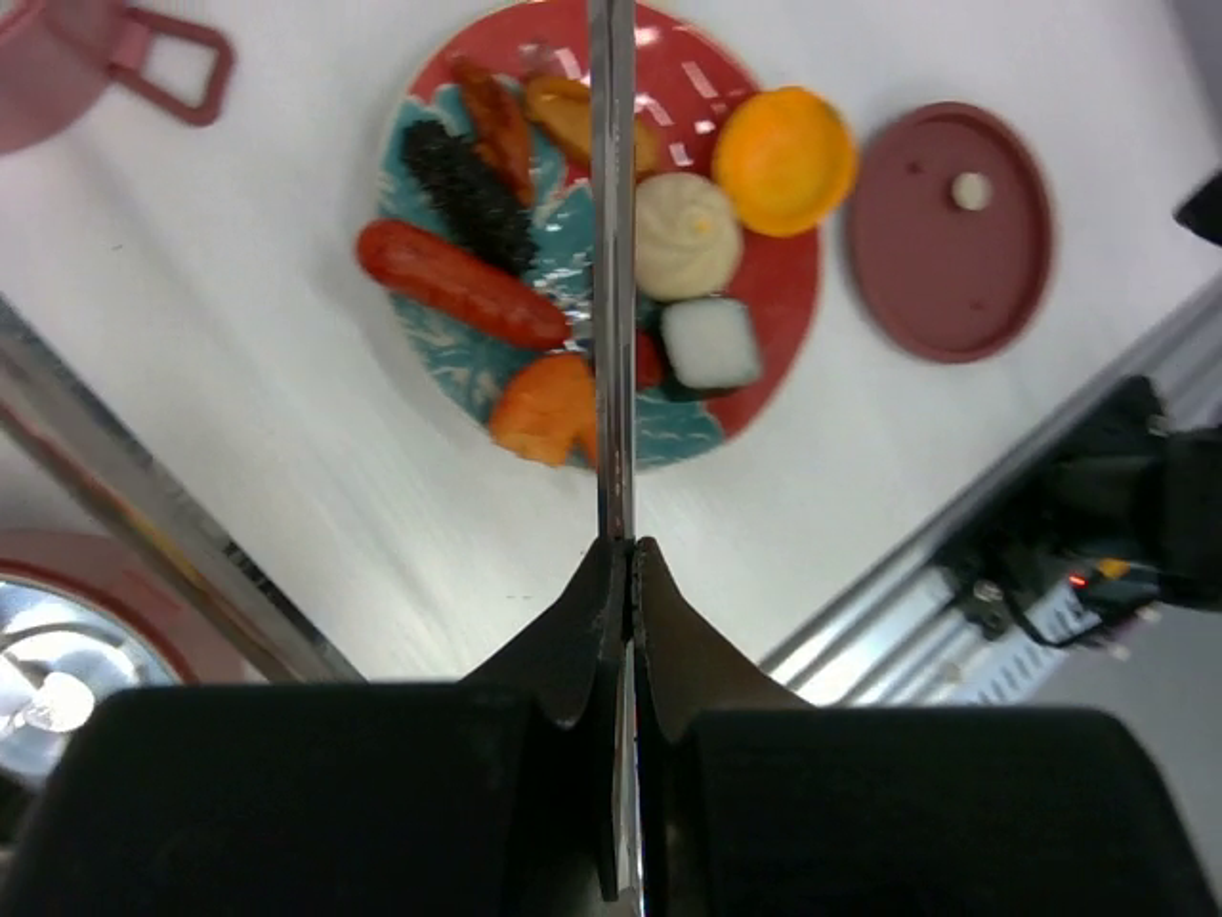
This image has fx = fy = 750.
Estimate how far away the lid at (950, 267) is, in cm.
41.6
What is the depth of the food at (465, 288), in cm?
29.4
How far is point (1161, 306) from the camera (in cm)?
49.4
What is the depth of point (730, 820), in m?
0.031
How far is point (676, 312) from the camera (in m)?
0.335
